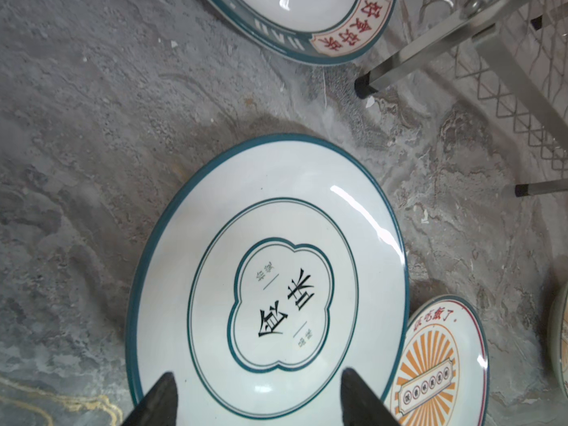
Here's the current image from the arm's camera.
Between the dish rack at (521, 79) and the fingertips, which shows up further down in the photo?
the fingertips
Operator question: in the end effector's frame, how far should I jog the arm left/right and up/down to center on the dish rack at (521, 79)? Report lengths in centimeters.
17 to the right; 9 up
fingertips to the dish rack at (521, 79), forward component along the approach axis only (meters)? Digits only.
0.13
